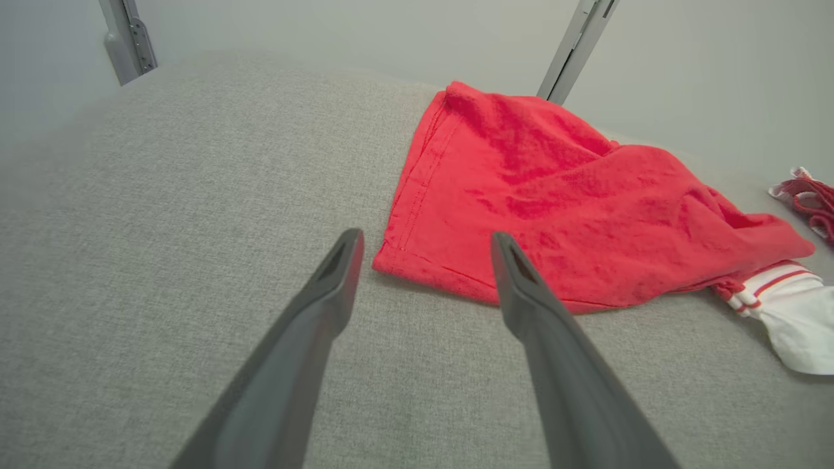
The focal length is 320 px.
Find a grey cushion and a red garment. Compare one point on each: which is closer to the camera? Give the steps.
Grey cushion: at (180, 204), depth ≈ 20.5 cm
Red garment: at (629, 235), depth ≈ 22.8 cm
Comparison: 20.5 < 22.8
Answer: grey cushion
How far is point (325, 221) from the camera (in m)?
0.218
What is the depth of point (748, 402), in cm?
19.7
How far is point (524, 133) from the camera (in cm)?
30.1
